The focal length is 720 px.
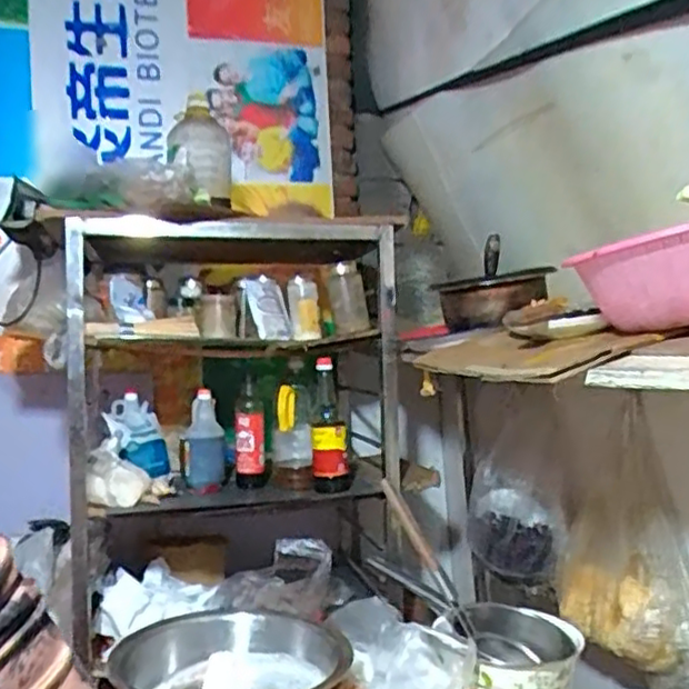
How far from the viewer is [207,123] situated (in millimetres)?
1480

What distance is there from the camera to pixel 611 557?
49.47 inches

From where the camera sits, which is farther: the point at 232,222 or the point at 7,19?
the point at 7,19

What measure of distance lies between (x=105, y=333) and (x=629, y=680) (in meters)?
1.161

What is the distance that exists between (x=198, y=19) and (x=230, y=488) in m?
1.301

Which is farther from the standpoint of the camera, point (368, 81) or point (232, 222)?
point (368, 81)

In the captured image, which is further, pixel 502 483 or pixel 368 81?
pixel 368 81

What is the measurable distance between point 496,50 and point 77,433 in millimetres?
1151

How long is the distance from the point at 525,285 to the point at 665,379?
584 millimetres

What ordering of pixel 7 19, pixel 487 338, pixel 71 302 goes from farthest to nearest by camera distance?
pixel 7 19
pixel 71 302
pixel 487 338

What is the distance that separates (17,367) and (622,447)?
1436 millimetres

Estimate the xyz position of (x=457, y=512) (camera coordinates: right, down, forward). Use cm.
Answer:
(31.4, 46.9, 200.6)

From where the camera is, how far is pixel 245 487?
1.557m

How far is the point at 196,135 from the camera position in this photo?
1468 mm

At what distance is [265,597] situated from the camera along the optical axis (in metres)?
1.501

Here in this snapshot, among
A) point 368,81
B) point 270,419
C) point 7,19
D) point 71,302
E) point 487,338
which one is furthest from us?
point 368,81

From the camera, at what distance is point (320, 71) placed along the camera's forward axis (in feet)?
6.533

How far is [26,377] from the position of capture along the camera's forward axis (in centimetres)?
183.3

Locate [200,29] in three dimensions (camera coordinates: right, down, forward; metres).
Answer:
(-0.401, -0.879, 2.010)

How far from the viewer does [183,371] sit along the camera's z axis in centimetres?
192.4

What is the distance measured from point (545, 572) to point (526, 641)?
0.933ft

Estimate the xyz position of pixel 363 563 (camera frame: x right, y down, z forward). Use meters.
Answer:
(0.046, 0.517, 1.697)

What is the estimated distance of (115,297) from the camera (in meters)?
1.524
